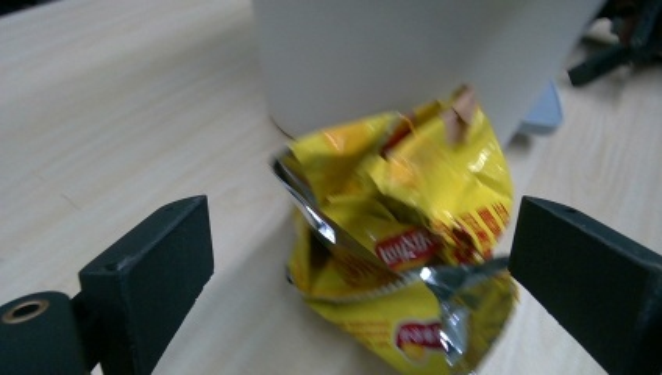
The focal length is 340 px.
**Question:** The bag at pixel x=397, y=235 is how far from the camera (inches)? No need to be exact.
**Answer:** 5 in, roughly.

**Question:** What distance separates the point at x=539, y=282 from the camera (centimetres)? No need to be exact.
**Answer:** Estimated at 9 cm.

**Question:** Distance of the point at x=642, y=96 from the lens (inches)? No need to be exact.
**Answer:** Looks like 12 in.

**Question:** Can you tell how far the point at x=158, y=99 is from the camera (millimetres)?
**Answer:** 268 mm or so.

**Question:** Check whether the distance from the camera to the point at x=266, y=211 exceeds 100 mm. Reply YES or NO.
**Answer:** YES

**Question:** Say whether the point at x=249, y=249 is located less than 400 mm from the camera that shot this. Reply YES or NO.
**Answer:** YES

